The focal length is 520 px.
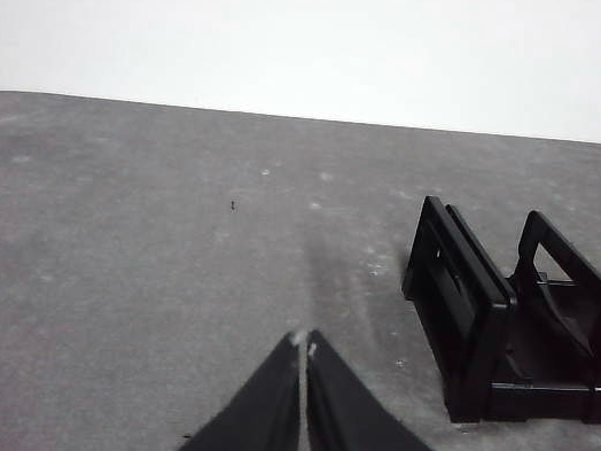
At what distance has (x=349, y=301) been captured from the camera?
36.7cm

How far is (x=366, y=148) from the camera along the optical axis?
645 mm

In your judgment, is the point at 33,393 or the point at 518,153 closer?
the point at 33,393

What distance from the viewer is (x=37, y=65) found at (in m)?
0.688

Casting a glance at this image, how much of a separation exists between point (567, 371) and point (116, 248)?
31.9 centimetres

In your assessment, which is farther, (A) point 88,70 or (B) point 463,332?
(A) point 88,70

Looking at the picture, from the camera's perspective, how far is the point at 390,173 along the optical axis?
1.911ft

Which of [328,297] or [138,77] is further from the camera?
[138,77]

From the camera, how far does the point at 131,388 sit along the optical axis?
0.280 meters

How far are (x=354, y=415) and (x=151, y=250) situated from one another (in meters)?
0.337

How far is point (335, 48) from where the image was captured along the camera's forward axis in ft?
2.255

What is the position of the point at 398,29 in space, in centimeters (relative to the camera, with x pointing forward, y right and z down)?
(67.7, 12.7, -25.5)

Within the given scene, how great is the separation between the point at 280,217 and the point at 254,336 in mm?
161

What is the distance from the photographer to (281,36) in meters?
0.677

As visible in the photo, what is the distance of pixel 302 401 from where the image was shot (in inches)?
11.12

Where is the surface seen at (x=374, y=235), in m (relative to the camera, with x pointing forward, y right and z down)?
(0.454, 0.065, 0.009)

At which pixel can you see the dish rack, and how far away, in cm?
(501, 326), 25.2 cm

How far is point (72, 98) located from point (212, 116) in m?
0.189
